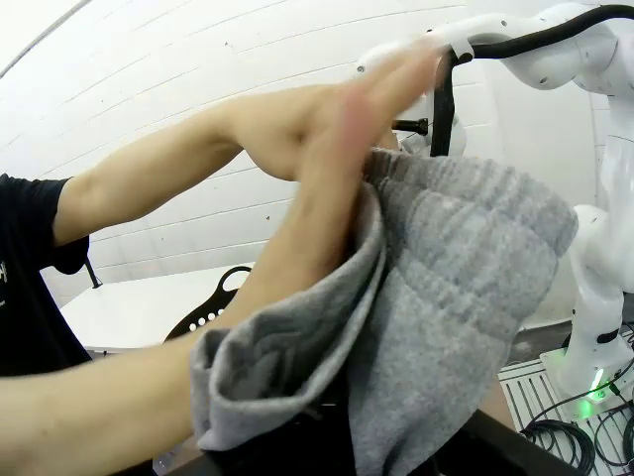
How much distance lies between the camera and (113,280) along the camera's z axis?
2.066m

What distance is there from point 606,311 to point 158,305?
4.320 feet

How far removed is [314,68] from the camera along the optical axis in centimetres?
153.1

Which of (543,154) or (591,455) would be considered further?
(543,154)

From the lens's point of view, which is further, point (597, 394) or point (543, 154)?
point (543, 154)

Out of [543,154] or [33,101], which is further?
[33,101]

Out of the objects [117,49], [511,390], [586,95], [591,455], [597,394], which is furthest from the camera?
[117,49]

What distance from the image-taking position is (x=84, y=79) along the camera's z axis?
5.390 feet

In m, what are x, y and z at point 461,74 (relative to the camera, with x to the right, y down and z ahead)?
(0.636, -0.741, 1.371)

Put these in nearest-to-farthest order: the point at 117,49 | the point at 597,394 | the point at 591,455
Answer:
the point at 591,455, the point at 597,394, the point at 117,49

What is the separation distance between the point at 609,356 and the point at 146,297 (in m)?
1.487

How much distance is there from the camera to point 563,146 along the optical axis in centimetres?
137.5

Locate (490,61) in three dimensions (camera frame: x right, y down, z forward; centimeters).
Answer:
(77.1, -80.2, 131.5)

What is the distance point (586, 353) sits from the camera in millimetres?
554

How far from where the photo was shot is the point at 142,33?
1520mm

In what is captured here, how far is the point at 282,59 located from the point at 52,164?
1.642 meters

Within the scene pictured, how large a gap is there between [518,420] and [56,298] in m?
2.930

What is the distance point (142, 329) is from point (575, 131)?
6.554 ft

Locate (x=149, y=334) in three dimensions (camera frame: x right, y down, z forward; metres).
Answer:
(-0.526, 0.286, 1.020)

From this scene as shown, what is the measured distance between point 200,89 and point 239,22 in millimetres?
389

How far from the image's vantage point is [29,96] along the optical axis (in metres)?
1.710

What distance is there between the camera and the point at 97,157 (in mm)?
1804

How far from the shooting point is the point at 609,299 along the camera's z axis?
1.668ft
